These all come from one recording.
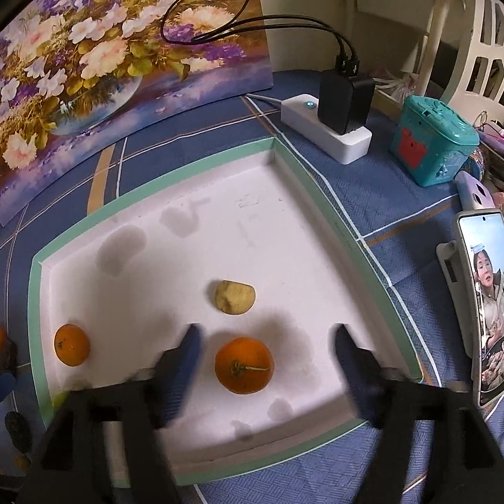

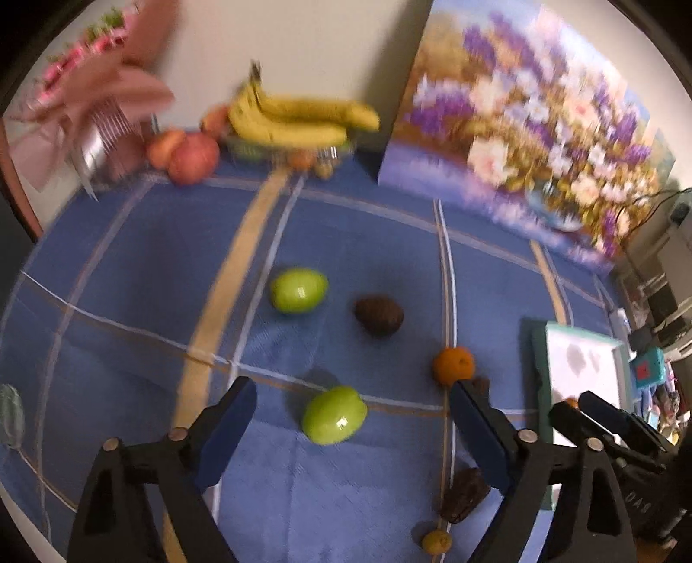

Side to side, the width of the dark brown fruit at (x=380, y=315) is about 0.04 m.
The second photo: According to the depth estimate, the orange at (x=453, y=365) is 0.22 m from the camera.
